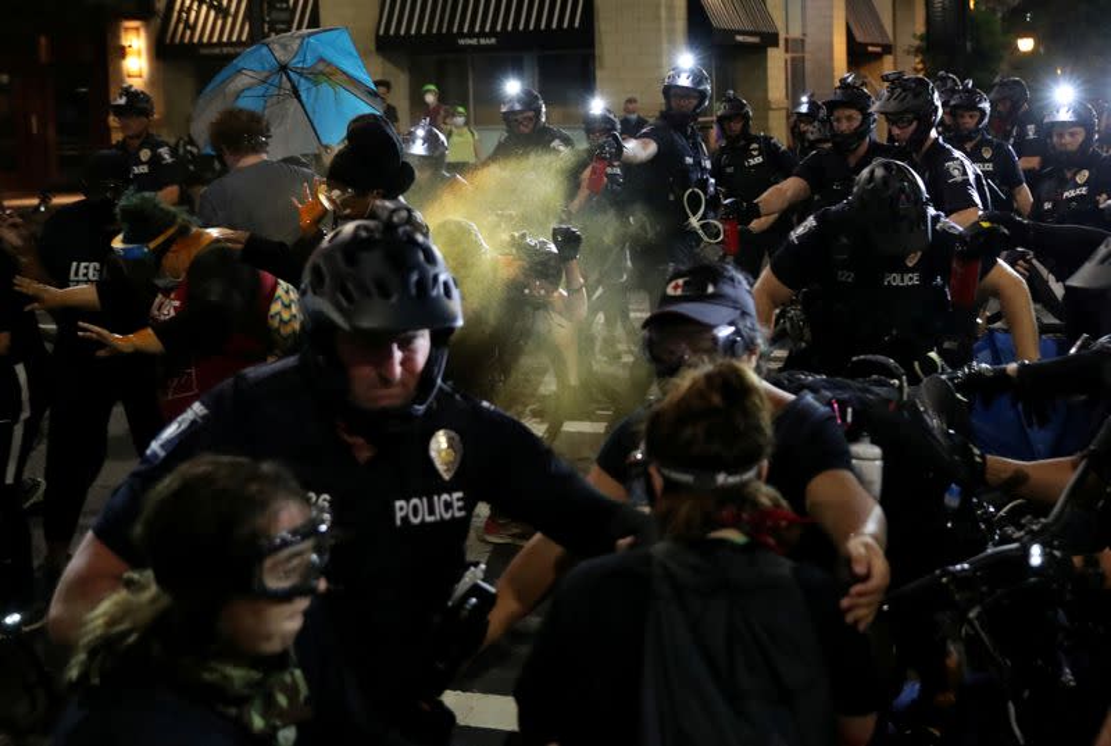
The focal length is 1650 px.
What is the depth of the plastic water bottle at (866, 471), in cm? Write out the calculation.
Endpoints: (865, 434), (878, 500)
Actual size ≈ 14.7 cm
Size in the image = √((878 - 865)² + (500 - 434)²) = 67 px
Depth = focal length · actual size / size in the image = 1650 · 14.7 / 67 = 362.0 cm
